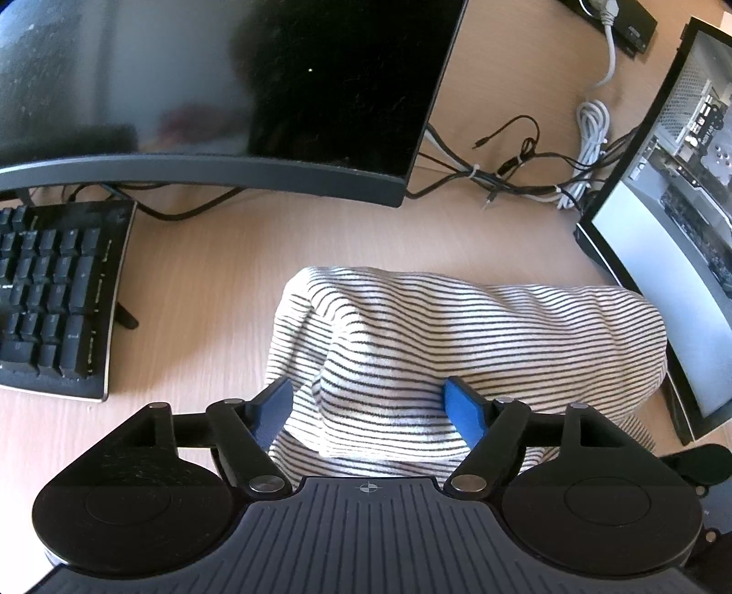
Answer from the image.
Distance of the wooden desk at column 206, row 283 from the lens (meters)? About 0.230 meters.
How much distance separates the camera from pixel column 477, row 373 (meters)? The camera is 0.145 meters from pixel column 477, row 373.
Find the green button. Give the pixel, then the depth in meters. This image doesn't seem to have a green button in it.
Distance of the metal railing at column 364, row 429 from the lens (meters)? I can't answer that: there isn't a metal railing in the photo.
